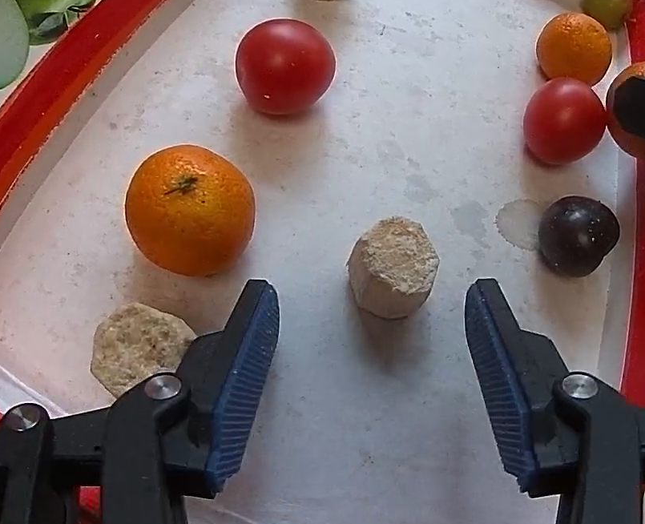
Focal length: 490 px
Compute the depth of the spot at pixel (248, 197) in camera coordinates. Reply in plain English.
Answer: The spot at pixel (248, 197) appears at a camera distance of 13 cm.
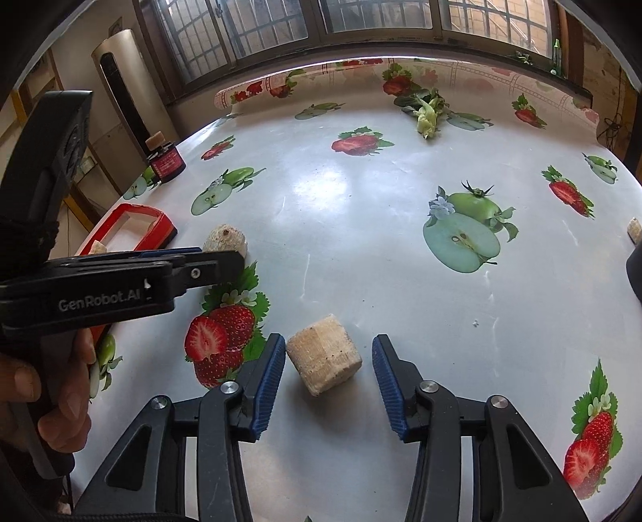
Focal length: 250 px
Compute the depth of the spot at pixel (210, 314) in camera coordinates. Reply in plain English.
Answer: The spot at pixel (210, 314) appears at a camera distance of 16 cm.
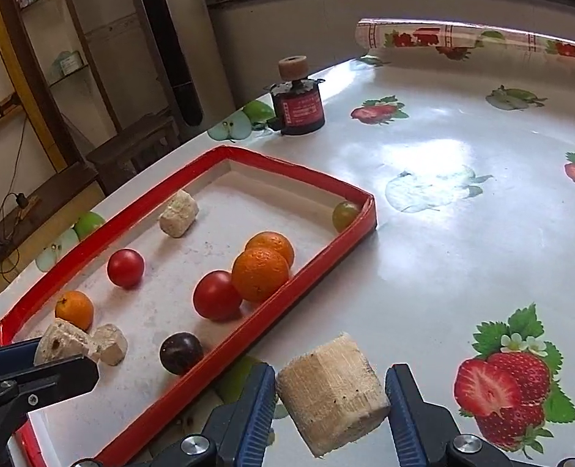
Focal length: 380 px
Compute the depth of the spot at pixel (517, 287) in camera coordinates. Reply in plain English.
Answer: The spot at pixel (517, 287) appears at a camera distance of 21 cm.
